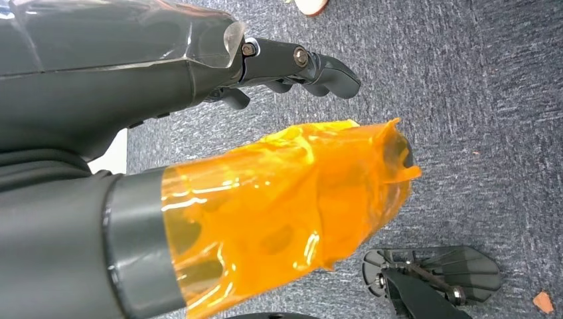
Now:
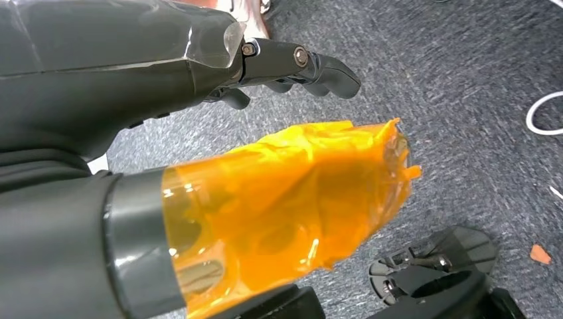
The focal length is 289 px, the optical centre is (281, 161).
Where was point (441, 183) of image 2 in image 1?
[472, 200]
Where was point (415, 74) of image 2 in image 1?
[493, 75]
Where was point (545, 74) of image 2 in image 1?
out of view
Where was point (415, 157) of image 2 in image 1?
[454, 165]
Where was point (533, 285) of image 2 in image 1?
out of view
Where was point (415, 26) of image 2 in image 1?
[520, 18]
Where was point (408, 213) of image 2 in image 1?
[424, 217]
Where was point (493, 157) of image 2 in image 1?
[541, 194]
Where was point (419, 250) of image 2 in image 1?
[421, 254]
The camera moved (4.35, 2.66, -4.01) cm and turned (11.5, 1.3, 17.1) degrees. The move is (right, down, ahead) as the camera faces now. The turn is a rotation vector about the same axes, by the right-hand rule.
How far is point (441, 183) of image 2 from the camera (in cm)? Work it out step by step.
Match in image 1: (472, 200)
Lens distortion: small
Corrected for the turn = (472, 200) rotated by (-11.5, -1.3, -17.1) degrees = (480, 200)
Parallax in x = 480 - 441 = 39 px
Pixels from centre = 480 - 281 = 199 px
Depth = (focal length × move right - pixels from centre × move ahead) / parallax = (289 × 4.35 - 199 × (-4.01)) / 39 = (1257.15 - (-797.99)) / 39 = 2055.14 / 39 = 52.7 cm
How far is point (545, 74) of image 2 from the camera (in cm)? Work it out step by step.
Match in image 1: out of view, so can't triangulate
Depth by eye ≈ 45.5 cm
